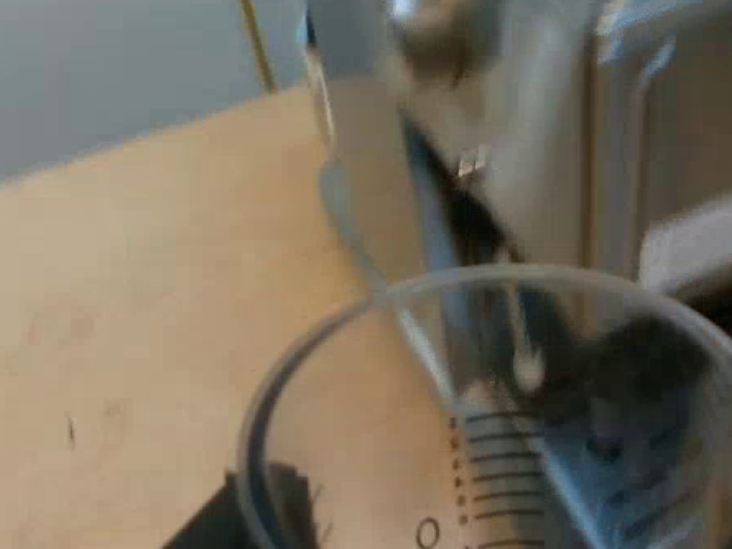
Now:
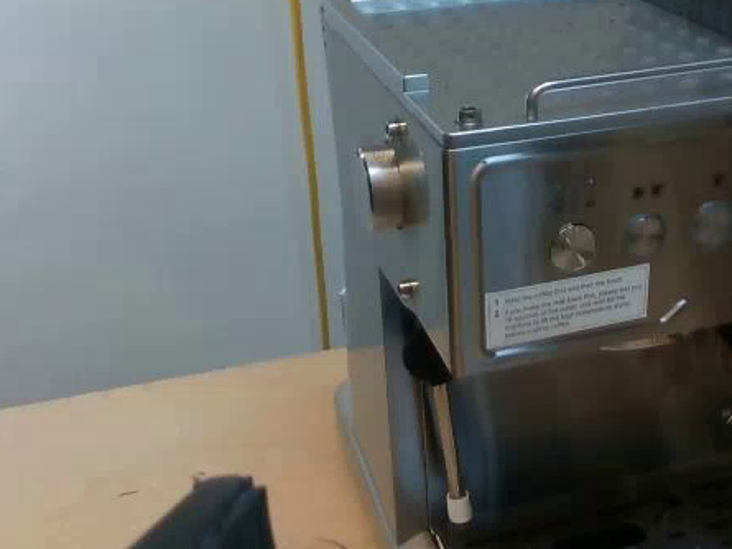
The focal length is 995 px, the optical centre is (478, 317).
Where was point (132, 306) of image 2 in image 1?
[6, 8]
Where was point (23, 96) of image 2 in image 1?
out of view
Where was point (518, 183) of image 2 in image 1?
[718, 66]
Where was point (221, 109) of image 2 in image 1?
out of view
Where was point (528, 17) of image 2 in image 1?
out of view
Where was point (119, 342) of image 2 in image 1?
[2, 55]
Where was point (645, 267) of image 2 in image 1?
out of view
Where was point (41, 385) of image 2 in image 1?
out of view
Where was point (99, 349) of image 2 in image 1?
out of view
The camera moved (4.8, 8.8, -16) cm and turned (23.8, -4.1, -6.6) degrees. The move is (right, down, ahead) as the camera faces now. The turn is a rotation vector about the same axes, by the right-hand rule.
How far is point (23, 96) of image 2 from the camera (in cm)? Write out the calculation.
Match in image 1: out of view, so can't triangulate
Depth ≈ 105.2 cm
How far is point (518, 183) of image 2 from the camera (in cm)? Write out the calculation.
Match in image 1: (718, 66)
Lens distortion: small
With the camera's turn undone = (718, 66) rotated by (-23.8, 4.1, 6.6) degrees = (796, 518)
Shift in y = 518 - 183 = 335 px
Pixels from centre = 518 - 317 = 201 px
Depth = (focal length * move down - pixels from centre * move ahead) / shift = (995 * 8.8 - 201 * (-16)) / 335 = (8756 - (-3216)) / 335 = 11972 / 335 = 35.7 cm
